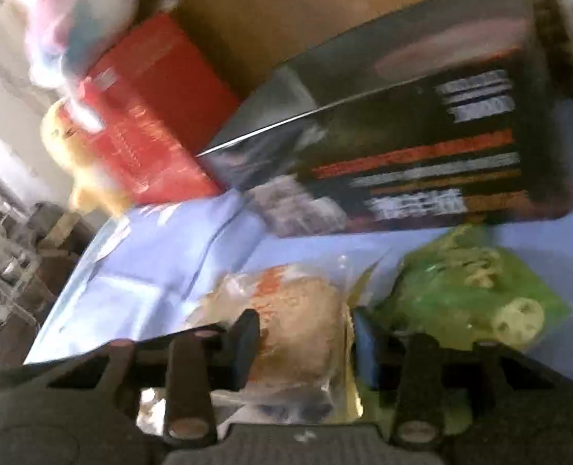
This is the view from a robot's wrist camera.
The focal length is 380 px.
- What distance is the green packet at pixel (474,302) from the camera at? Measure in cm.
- That's 13 cm.
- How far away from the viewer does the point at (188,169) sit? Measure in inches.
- It's roughly 16 in from the lens.
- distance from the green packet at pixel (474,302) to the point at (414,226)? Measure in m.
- Close to 0.07 m.
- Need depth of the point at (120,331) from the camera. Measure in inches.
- Estimated at 13 in.
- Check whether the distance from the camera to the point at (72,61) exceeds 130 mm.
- Yes.
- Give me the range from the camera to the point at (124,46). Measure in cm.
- Close to 32 cm.
